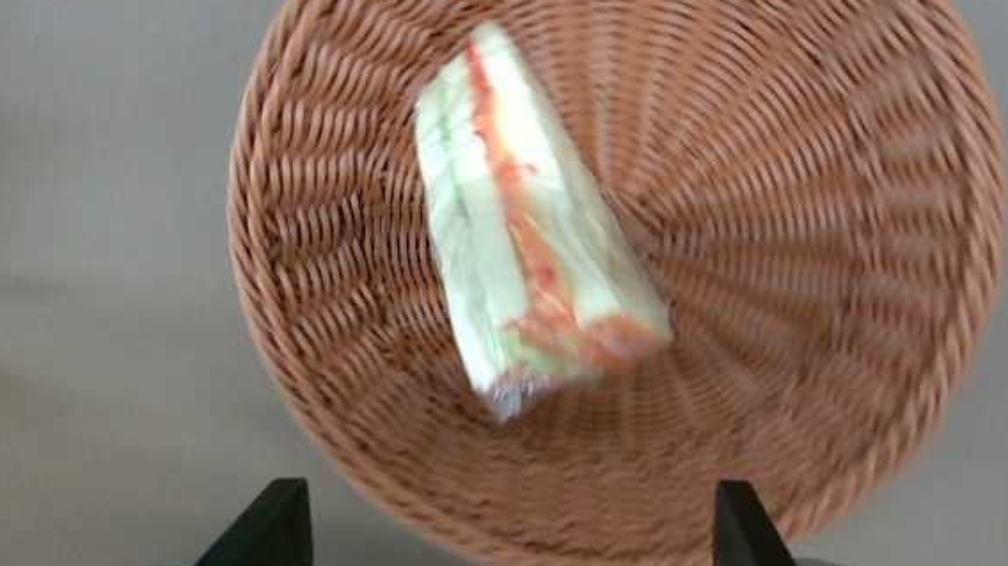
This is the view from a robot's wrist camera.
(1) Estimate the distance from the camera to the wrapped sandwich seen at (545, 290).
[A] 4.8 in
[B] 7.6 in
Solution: B
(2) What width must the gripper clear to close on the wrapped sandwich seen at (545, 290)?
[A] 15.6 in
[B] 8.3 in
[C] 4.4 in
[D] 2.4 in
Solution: D
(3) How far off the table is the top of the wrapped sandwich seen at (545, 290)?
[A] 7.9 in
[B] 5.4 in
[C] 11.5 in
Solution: B
